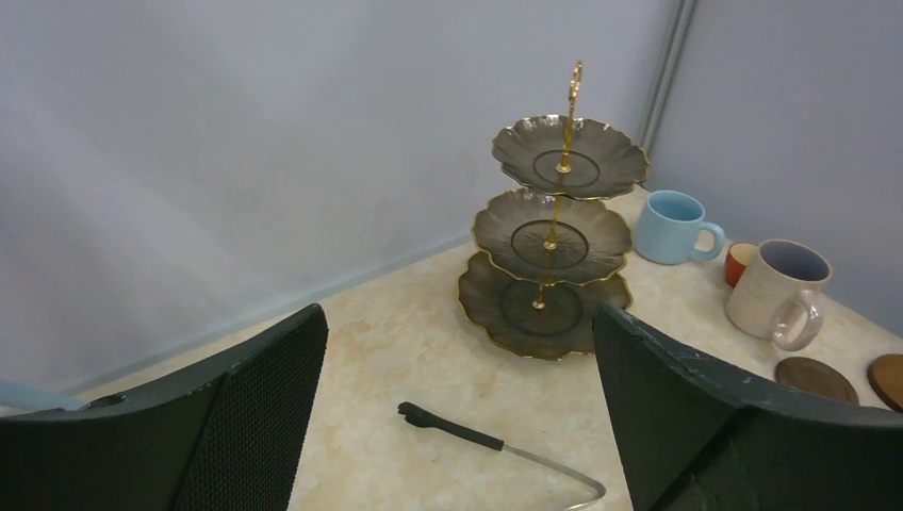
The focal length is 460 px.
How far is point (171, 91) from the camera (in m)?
0.479
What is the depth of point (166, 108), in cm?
48.4
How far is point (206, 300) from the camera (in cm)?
63.4
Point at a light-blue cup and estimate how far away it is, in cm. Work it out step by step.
Position in the image: (669, 224)
Edges: (669, 264), (692, 197)
Apparent span = √((692 - 669)² + (264 - 197)²) = 71 px
Real span ≈ 11.8 cm
Distance from the camera = focal length · real span / apparent span = 460 · 11.8 / 71 = 76.5 cm
